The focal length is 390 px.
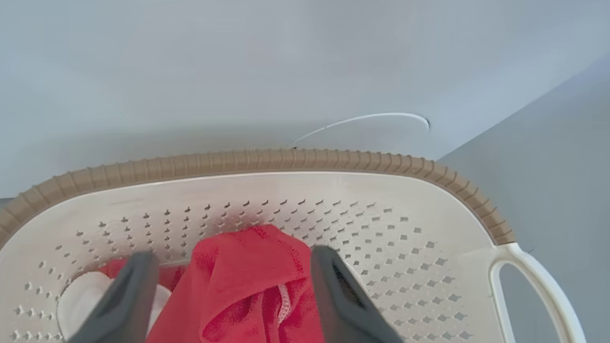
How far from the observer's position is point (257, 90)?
0.602 ft

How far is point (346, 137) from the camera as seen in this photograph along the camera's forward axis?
26.8cm

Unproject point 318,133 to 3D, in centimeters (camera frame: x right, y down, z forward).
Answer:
(0.8, -2.3, 25.0)

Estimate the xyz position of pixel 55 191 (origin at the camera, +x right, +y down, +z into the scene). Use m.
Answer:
(-0.117, 0.009, 0.164)

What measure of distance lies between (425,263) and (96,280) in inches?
8.69

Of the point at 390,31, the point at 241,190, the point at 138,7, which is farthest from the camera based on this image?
the point at 241,190

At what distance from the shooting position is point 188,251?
0.872ft

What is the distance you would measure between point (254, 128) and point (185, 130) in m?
0.040

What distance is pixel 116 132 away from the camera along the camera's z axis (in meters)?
0.183

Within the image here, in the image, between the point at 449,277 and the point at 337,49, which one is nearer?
the point at 337,49

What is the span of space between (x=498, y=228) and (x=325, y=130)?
0.368 ft

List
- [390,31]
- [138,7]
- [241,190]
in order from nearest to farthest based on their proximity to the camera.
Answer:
1. [138,7]
2. [390,31]
3. [241,190]

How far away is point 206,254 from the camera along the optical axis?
0.220m

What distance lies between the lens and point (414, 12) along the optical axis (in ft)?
0.529

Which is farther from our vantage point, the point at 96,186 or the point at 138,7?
the point at 96,186

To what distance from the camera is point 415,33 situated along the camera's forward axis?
174mm

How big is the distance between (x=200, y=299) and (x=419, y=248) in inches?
5.91

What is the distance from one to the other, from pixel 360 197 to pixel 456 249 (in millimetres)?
65

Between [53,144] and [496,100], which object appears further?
[496,100]

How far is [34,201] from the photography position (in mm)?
159

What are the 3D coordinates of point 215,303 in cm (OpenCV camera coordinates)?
(-4.6, 6.9, 19.1)

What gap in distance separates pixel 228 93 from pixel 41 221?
106mm

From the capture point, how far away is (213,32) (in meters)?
0.139
